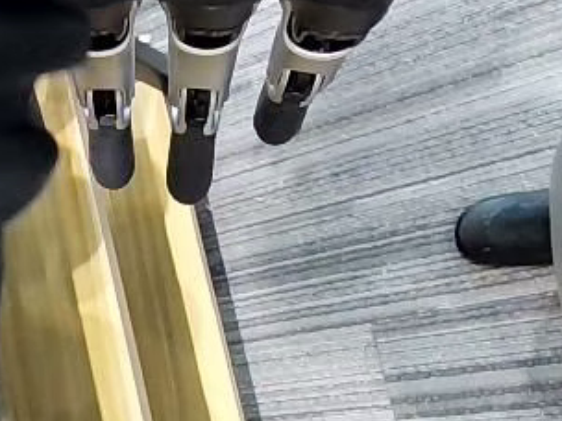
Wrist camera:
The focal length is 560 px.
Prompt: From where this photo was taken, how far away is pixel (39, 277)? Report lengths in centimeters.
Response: approx. 36.3 centimeters

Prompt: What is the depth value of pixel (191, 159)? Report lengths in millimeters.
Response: approx. 163 millimeters

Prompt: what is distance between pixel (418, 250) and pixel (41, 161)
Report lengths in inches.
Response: approx. 21.6 inches

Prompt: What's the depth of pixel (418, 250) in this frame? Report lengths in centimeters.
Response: approx. 58.1 centimeters

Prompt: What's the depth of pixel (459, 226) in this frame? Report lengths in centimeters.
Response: approx. 56.7 centimeters

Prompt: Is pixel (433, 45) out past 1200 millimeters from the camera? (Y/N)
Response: N

